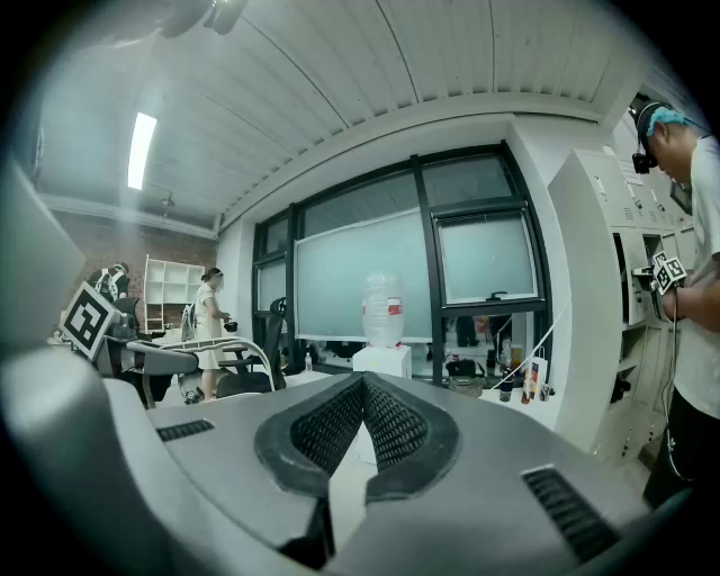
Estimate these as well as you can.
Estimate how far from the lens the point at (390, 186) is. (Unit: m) 1.642 m
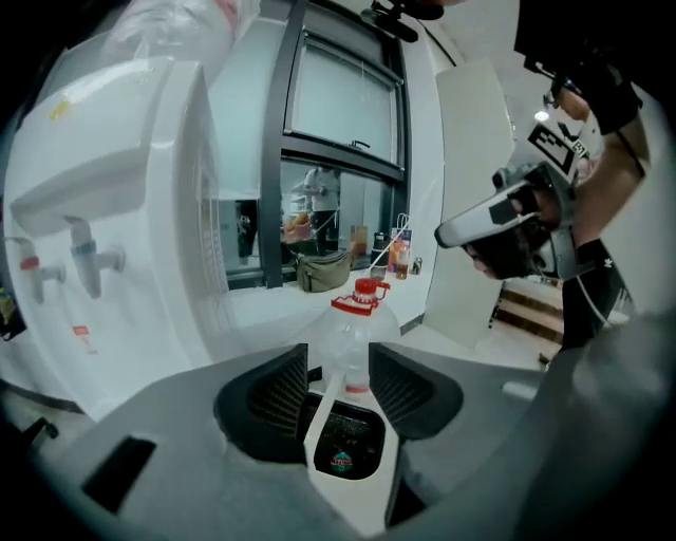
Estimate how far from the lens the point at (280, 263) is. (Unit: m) 0.689 m
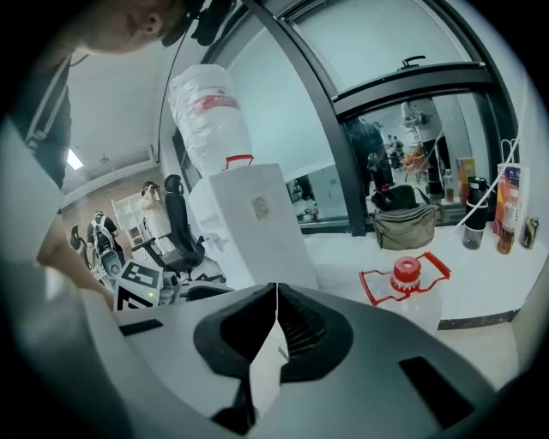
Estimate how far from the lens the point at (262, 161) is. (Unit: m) 0.966 m
